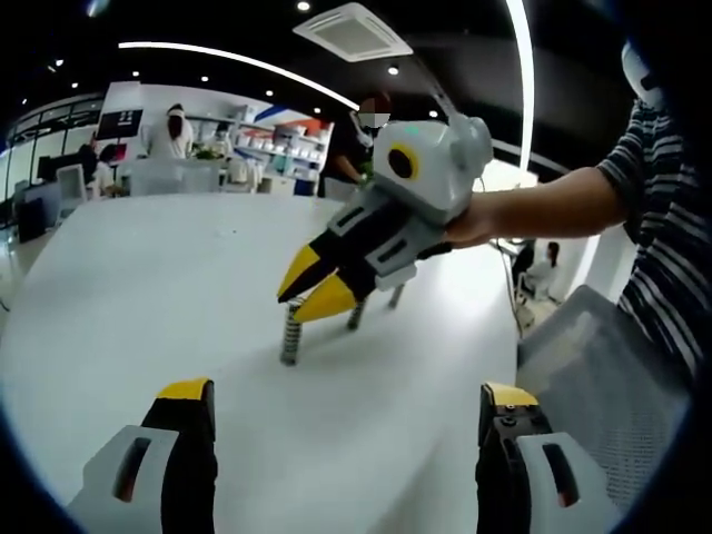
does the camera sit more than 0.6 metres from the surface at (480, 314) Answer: No.
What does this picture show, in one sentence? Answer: A person's arm holds a grey and black gripper with yellow tips over small coiled pieces on a white table in a busy indoor workspace.
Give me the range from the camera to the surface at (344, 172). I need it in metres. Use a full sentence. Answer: The distance between the lens and the surface at (344, 172) is 1.421 metres.
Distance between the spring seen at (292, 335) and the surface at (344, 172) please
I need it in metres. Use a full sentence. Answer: The distance of the spring seen at (292, 335) from the surface at (344, 172) is about 1.425 metres.
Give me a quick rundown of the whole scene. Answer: A hand-held gripper with yellow-tipped jaws reaches in over a white table where a few small coiled, spring-like pieces stand upright. Two more yellow-tipped fingers show at the bottom of the view, and a person in a striped top is on the right. Behind the table is an office-like room with people, shelves and a dark ceiling with strip lights.
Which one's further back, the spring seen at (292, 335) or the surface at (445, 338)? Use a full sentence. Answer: In this photo, of the spring seen at (292, 335) and the surface at (445, 338), the more distant one is the surface at (445, 338).
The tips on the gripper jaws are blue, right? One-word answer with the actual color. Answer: Yellow
